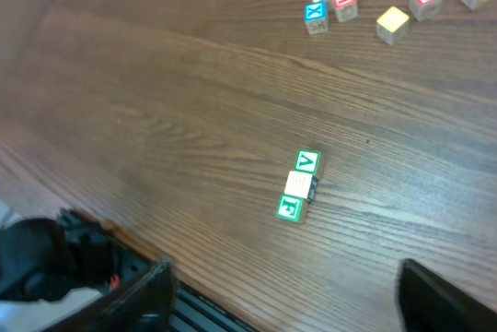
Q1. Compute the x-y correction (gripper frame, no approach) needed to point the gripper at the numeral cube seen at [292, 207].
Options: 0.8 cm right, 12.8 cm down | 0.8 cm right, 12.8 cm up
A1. 0.8 cm right, 12.8 cm down

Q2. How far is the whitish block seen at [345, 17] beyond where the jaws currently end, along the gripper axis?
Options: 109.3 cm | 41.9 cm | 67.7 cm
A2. 41.9 cm

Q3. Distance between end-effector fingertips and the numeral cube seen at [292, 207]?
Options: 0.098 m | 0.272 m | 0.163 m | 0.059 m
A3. 0.272 m

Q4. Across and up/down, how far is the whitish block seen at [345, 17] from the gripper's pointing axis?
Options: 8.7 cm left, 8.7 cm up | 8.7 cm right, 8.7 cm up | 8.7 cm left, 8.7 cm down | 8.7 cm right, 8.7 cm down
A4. 8.7 cm right, 8.7 cm up

